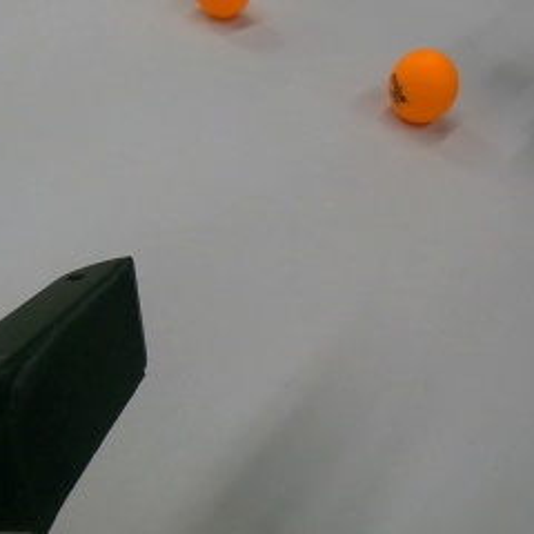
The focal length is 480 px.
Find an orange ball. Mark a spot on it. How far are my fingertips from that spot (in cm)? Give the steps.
Where the fingertips would meet: pixel (372, 275), depth ≈ 11.2 cm
Orange ball: pixel (426, 78), depth ≈ 26.2 cm
Forward = object depth - fingertip depth = 26.2 - 11.2 = 15.0 cm
Right of the fingertips ≈ 4.3 cm
Down from the fingertips ≈ -10.4 cm
Straight-line distance = sqrt(forward^2 + right^2 + down^2) = sqrt(15.0^2 + 4.3^2 + (-10.4)^2) = 18.8 cm
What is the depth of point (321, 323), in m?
0.19
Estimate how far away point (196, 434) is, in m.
0.15
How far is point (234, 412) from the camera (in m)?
0.16
